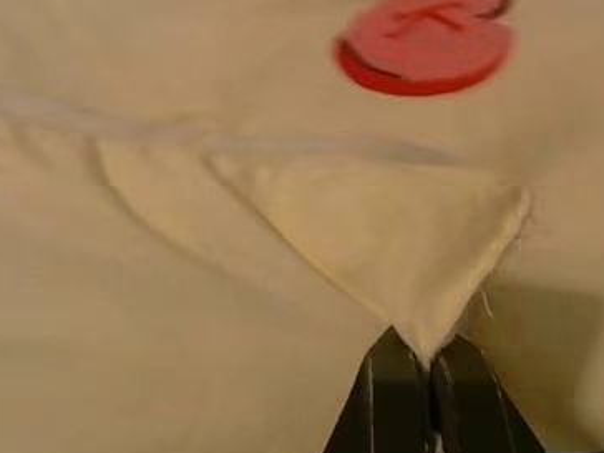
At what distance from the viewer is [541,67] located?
16.1 cm

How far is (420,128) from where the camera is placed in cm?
14.7

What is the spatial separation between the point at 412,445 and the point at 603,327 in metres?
0.049

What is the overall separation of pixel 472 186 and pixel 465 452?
5.0 cm

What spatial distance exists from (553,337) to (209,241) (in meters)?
0.063

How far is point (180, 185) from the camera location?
0.138 metres

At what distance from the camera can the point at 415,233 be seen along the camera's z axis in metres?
0.107

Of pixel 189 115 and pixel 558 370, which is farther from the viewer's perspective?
pixel 189 115

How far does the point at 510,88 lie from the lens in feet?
0.515

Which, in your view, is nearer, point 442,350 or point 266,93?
point 442,350

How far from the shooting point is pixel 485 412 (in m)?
0.079

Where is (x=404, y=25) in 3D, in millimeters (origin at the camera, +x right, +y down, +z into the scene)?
(28, -53, 182)

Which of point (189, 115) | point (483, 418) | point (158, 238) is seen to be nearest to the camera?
point (483, 418)

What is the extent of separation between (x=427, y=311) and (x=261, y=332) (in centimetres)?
3.1

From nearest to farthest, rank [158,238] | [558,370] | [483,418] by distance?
[483,418]
[558,370]
[158,238]

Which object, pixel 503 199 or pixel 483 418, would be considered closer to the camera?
pixel 483 418

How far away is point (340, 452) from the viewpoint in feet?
0.248

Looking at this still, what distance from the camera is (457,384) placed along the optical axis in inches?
3.29

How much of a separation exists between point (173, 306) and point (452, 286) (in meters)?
0.051

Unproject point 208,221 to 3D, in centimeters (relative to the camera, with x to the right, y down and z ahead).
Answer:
(-1.7, -0.1, 13.1)

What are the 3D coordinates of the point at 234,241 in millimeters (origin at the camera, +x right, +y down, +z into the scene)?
(-12, 3, 127)

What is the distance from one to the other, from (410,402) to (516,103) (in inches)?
3.67

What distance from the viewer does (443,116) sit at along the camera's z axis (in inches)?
5.93
